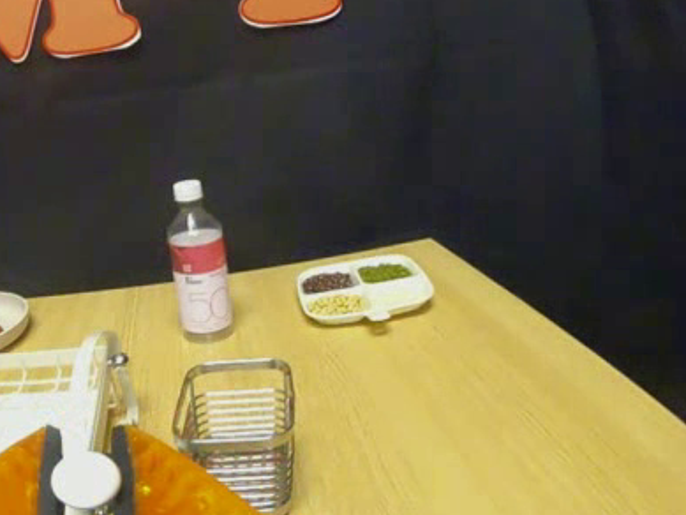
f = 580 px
lens-to-point (242, 459) distance - 325 millimetres.
lens-to-point (355, 136) distance - 841 millimetres.
lens-to-point (198, 171) distance - 807 millimetres.
lens-to-point (149, 395) distance - 513 millimetres.
lens-to-point (136, 149) distance - 773 millimetres.
lens-to-point (210, 335) distance - 598 millimetres.
point (136, 149) to point (198, 171) dist - 98 millimetres.
lens-to-point (9, 85) distance - 694 millimetres.
